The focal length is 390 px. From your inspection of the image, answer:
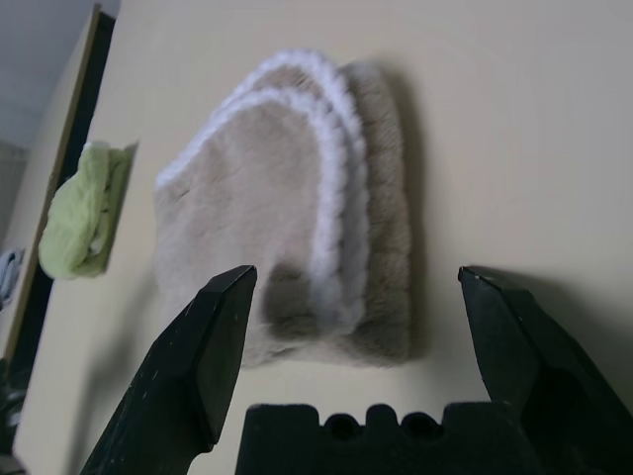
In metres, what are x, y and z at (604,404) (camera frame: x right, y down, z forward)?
(0.051, 0.029, 0.067)

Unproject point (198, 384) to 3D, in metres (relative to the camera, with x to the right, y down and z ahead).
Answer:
(-0.023, 0.030, 0.080)

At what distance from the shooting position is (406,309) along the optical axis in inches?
5.12

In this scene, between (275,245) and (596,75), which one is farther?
(275,245)

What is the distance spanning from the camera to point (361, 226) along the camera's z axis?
129mm

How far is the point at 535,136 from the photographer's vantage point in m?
0.108

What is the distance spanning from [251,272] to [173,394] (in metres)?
0.050

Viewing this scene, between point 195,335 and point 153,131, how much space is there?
38.2 centimetres

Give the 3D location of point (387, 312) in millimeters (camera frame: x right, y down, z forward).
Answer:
(26, 25, 130)

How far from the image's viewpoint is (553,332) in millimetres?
82

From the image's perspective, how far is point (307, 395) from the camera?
0.157m

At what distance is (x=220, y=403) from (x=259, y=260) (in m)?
0.063

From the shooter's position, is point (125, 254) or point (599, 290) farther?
point (125, 254)

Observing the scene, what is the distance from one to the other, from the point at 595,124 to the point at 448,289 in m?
0.058

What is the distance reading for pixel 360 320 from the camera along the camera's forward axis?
0.406ft

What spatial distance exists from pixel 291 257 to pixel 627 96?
0.101 meters

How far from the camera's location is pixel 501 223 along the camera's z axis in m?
0.110

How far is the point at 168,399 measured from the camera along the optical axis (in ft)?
0.247

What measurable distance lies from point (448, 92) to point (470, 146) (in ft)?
0.077

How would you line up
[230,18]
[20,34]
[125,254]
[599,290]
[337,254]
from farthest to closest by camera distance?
[20,34]
[125,254]
[230,18]
[337,254]
[599,290]

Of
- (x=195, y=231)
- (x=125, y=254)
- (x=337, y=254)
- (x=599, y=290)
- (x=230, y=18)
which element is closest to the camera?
(x=599, y=290)

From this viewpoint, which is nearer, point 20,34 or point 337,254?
point 337,254

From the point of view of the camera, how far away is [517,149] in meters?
0.111
